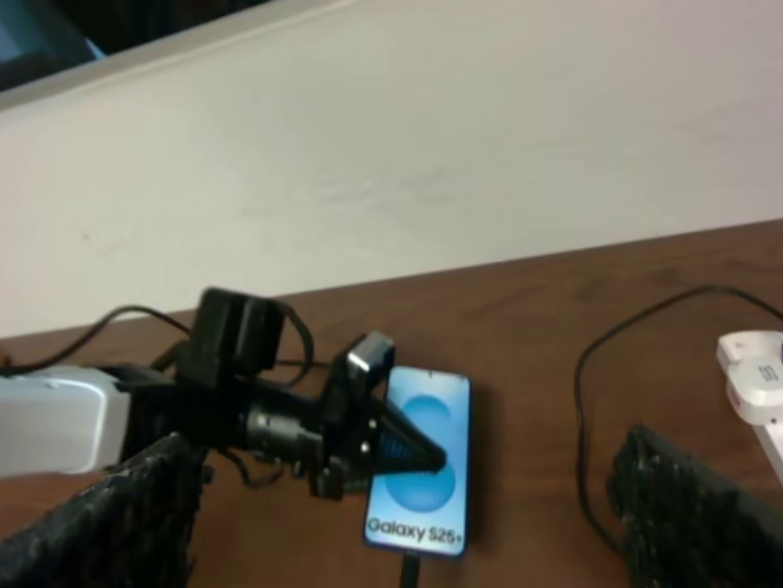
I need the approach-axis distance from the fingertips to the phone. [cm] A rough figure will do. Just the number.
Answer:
23
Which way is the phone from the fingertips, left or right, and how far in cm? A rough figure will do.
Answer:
2 to the right
